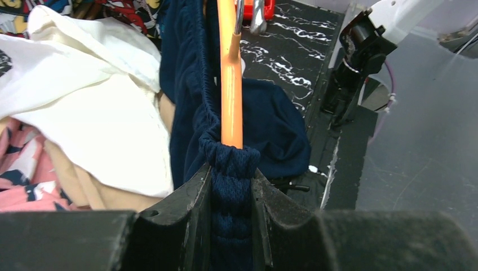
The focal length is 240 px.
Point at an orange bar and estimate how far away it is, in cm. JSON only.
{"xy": [231, 73], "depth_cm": 13.6}
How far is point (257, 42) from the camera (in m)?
0.582
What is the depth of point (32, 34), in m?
0.373
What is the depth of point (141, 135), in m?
0.383
